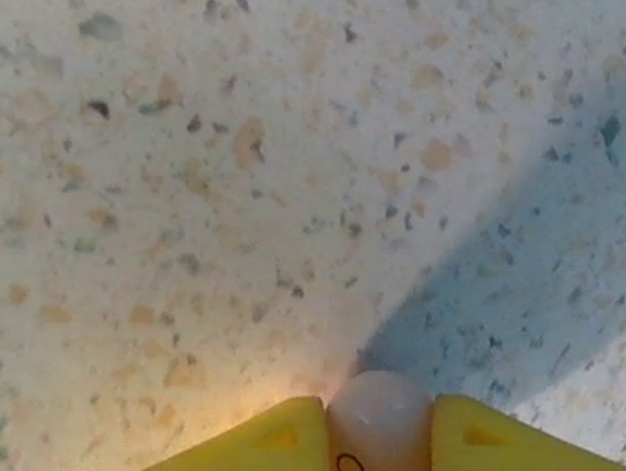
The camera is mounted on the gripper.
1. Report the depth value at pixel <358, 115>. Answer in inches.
3.3 inches
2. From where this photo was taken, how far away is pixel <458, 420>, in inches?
3.3 inches
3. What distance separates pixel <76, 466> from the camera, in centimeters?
9.1 centimeters
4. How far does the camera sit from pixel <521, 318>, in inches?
4.2 inches
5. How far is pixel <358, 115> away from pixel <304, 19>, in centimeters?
1.3 centimeters
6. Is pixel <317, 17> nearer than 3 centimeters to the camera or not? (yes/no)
no
